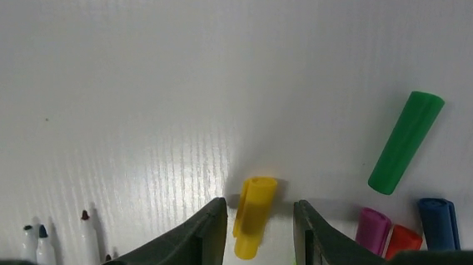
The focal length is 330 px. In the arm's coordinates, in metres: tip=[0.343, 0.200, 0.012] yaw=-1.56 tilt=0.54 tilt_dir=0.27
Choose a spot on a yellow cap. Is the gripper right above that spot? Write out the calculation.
Yellow cap: at (258, 192)
Going straight down, the gripper lands at: (265, 202)
Offset right in the picture ~ -0.002 m
Offset up in the picture ~ 0.007 m
Picture right, in the arm's axes = (cos(yaw), sin(yaw)) = (cos(-1.56), sin(-1.56)) = (0.011, -1.000)
Picture up, in the arm's axes = (-sin(yaw), cos(yaw)) = (1.000, 0.011)
Move = offset right * picture right + offset up * picture up = -0.002 * (0.011, -1.000) + 0.007 * (1.000, 0.011) = (0.007, 0.002) m
Target = tip + move = (0.343, 0.200) + (0.007, 0.002) = (0.350, 0.202) m
Distance to move = sqrt(0.007**2 + 0.002**2) = 0.007 m
Lined up (within 0.02 m)? 0.007 < 0.02, so yes
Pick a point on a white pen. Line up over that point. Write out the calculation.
White pen: at (45, 250)
Going straight down, the gripper lands at: (265, 202)
Offset right in the picture ~ -0.118 m
Offset up in the picture ~ -0.037 m
Picture right, in the arm's axes = (cos(yaw), sin(yaw)) = (cos(-1.56), sin(-1.56)) = (0.011, -1.000)
Picture up, in the arm's axes = (-sin(yaw), cos(yaw)) = (1.000, 0.011)
Move = offset right * picture right + offset up * picture up = -0.118 * (0.011, -1.000) + (-0.037) * (1.000, 0.011) = (-0.038, 0.118) m
Target = tip + move = (0.343, 0.200) + (-0.038, 0.118) = (0.305, 0.318) m
Distance to move = sqrt((-0.038)**2 + 0.118**2) = 0.124 m
Lined up before moving (within 0.02 m)? 0.124 >= 0.02, so no
